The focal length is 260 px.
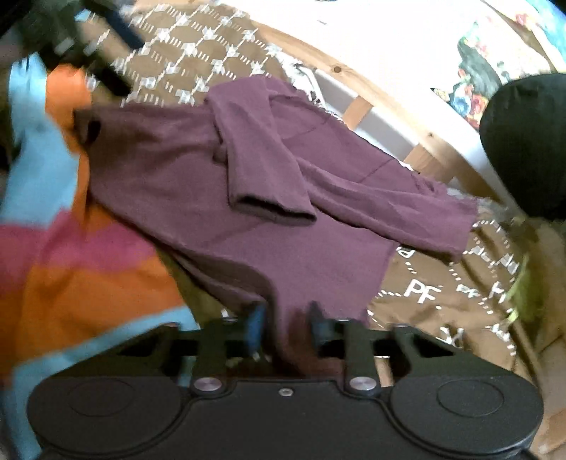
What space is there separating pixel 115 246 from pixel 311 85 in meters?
0.642

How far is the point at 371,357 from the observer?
69 millimetres

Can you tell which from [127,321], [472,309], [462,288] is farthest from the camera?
[462,288]

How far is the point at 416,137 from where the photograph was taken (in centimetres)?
54.7

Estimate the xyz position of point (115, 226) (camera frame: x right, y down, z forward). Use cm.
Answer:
(-11.6, -1.2, 15.2)

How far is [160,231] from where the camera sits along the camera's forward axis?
16.7 cm

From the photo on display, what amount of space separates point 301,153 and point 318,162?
0.029m

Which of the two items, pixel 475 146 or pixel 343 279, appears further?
pixel 475 146

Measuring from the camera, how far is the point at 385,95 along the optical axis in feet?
1.786

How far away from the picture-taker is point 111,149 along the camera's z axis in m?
0.173

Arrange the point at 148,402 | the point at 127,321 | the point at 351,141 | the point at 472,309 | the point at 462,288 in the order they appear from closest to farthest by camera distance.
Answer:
1. the point at 148,402
2. the point at 127,321
3. the point at 472,309
4. the point at 462,288
5. the point at 351,141

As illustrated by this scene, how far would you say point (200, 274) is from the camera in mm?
168

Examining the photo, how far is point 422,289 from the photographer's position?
25.1 cm

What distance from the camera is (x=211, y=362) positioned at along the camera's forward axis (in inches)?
2.55

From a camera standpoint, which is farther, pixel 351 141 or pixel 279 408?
pixel 351 141

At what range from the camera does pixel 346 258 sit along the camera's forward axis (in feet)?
0.812

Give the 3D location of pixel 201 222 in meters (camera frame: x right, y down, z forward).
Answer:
(-0.069, -0.017, 0.205)

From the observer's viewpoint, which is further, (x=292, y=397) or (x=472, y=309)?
(x=472, y=309)

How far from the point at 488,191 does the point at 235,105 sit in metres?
0.590

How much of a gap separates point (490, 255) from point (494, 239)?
0.102ft

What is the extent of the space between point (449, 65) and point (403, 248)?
0.578 meters

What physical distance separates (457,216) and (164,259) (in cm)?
38.7

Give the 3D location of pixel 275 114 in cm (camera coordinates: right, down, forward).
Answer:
(-2.0, -22.0, 41.5)
